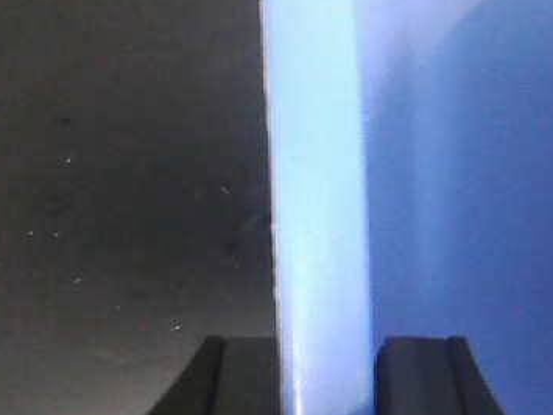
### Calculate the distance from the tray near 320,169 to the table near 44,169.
The distance is about 247 mm.

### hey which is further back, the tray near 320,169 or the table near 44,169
The table is the farther one.

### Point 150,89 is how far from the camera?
Approximately 333 mm.

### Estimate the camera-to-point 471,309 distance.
199 mm.

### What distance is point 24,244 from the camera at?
319 mm, roughly.

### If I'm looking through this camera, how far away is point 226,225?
Its depth is about 320 mm.

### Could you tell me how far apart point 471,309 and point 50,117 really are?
Estimated: 203 mm.

